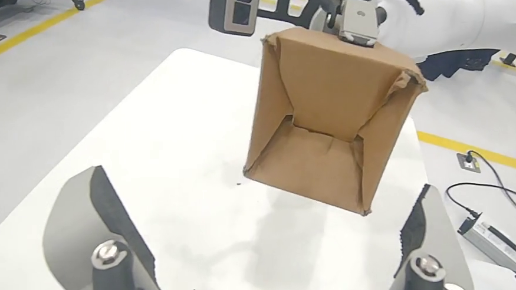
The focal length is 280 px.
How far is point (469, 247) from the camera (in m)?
1.180
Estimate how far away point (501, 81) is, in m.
2.438
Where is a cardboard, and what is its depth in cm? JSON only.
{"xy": [334, 102], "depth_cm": 14.7}
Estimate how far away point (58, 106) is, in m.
1.324
